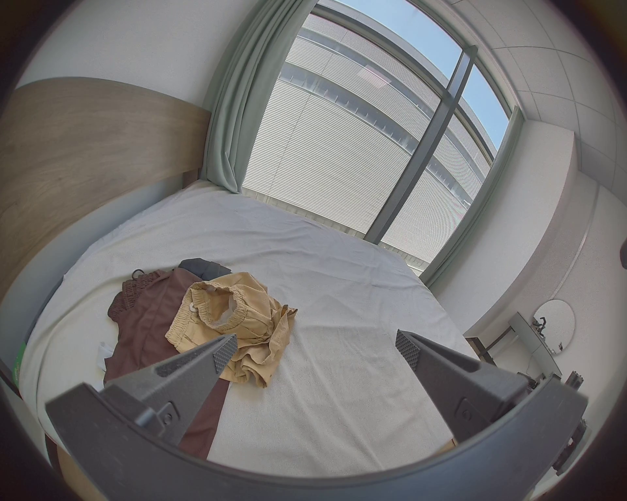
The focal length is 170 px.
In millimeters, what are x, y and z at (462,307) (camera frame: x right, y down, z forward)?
(1688, 634, 1456)

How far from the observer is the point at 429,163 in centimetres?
125.3

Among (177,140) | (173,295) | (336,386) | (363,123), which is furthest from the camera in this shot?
(363,123)

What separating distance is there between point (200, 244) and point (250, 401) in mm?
518

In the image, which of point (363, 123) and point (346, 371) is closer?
point (346, 371)

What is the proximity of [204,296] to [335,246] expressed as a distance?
86.2 centimetres

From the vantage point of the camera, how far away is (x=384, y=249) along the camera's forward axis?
161.0 centimetres

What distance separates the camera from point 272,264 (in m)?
0.66

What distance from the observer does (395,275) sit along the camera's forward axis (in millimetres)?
1158

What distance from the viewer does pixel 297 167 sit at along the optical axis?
3.956ft

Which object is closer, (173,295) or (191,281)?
(173,295)

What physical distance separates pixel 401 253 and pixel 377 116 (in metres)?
1.36

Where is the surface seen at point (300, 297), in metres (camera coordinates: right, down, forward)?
(-0.042, 0.164, 0.581)

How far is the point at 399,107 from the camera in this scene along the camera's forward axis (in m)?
1.04

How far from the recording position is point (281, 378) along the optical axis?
1.090 ft

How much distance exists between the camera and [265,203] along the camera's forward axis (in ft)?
3.99

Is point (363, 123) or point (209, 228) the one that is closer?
point (209, 228)

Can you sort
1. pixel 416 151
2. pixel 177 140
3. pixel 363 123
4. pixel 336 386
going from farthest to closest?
1. pixel 416 151
2. pixel 363 123
3. pixel 177 140
4. pixel 336 386

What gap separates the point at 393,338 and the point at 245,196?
1221 millimetres

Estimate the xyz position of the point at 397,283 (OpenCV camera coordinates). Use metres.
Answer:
(0.565, 0.219, 1.047)

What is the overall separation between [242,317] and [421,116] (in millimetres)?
1916

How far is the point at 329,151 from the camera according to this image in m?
1.18

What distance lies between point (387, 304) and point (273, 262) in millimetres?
589
